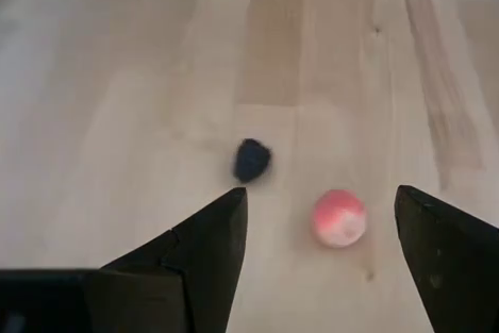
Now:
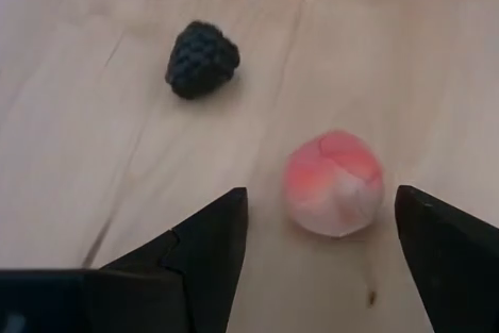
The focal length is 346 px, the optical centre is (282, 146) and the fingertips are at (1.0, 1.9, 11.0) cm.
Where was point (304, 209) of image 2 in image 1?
[325, 232]
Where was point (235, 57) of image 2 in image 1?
[268, 155]
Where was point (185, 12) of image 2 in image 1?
[229, 129]
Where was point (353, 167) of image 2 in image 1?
[348, 208]
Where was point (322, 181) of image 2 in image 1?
[332, 217]
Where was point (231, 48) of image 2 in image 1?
[266, 150]
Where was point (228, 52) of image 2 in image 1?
[266, 154]
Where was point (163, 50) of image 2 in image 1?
[224, 155]
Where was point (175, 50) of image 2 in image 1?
[237, 157]
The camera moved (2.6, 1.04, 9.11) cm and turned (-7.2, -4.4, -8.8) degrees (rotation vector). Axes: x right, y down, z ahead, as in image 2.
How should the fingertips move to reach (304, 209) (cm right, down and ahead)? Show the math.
Match in image 1: (325, 232)
Lens distortion: small
Corrected for the turn = (325, 232) rotated by (7.2, 4.4, 8.8) degrees = (341, 195)
Disparity in x = 341 - 304 = 37 px
Pixels from centre = 341 - 282 = 59 px
Depth = (focal length * move right - pixels from centre * move ahead) / disparity = (346 * 2.6 - 59 * 9.11) / 37 = (899.6 - 537.49) / 37 = 362.11 / 37 = 9.8 cm
Right of the camera = (x - centre x) * depth / focal length = (304 - 282) * 9.8 / 346 = 0.6 cm
Down from the camera = (y - centre y) * depth / focal length = (209 - 146) * 9.8 / 346 = 1.8 cm
Offset = (right, down, depth) - fingertips = (0.6, 1.8, 9.8) - (1.0, 1.9, 11.0) = (-0.4, -0.1, -1.2) cm
Between the fingers? yes
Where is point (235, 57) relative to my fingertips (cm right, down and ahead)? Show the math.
Match in image 1: (268, 155)
Lens distortion: small
Corrected for the turn = (268, 155) rotated by (7.2, 4.4, 8.8) degrees = (297, 111)
Disparity in x = 297 - 235 = 62 px
Pixels from centre = 297 - 282 = 15 px
Depth = (focal length * move right - pixels from centre * move ahead) / disparity = (346 * 2.6 - 15 * 9.11) / 62 = (899.6 - 136.65) / 62 = 762.95 / 62 = 12.3 cm
Right of the camera = (x - centre x) * depth / focal length = (235 - 282) * 12.3 / 346 = -1.7 cm
Down from the camera = (y - centre y) * depth / focal length = (57 - 146) * 12.3 / 346 = -3.2 cm
Offset = (right, down, depth) - fingertips = (-1.7, -3.2, 12.3) - (1.0, 1.9, 11.0) = (-2.7, -5.1, 1.3) cm
Between the fingers? no
